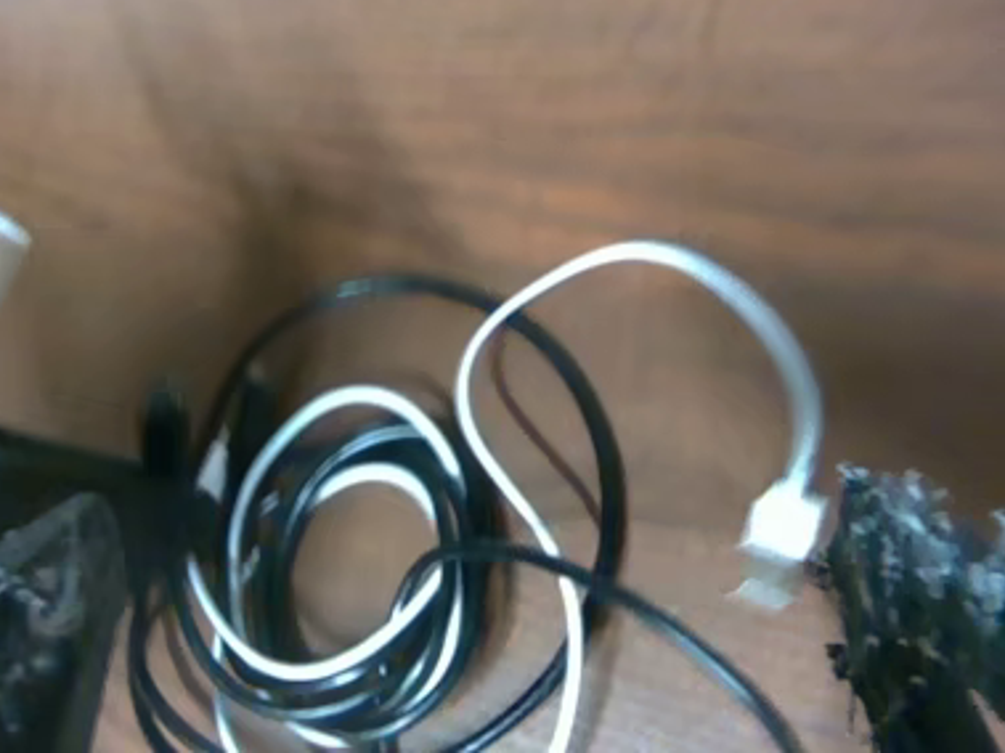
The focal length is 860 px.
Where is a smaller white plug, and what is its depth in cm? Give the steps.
Location: (786, 518)
Opposite edges: (759, 606), (795, 486)
Apparent size = sqrt((795 - 759)^2 + (606 - 486)^2) = 125 px
True size: about 3.1 cm
Depth = focal length * true size / apparent size = 860 * 3.1 / 125 = 21.3 cm
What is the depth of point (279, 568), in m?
0.27
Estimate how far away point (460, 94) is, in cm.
31.7
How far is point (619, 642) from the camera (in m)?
0.22
